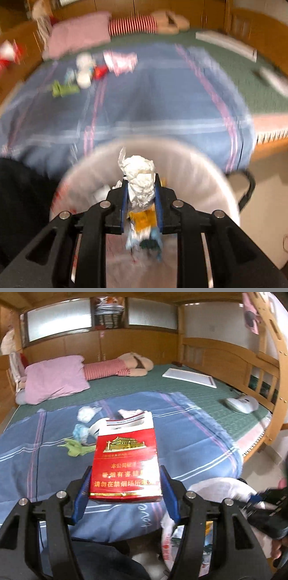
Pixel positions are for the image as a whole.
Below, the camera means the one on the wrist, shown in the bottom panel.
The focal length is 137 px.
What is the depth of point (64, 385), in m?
0.85
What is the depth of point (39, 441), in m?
0.49
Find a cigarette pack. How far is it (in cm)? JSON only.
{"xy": [125, 467], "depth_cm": 10.1}
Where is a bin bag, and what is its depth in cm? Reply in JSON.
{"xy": [215, 489], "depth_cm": 28.9}
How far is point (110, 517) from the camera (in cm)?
27.6
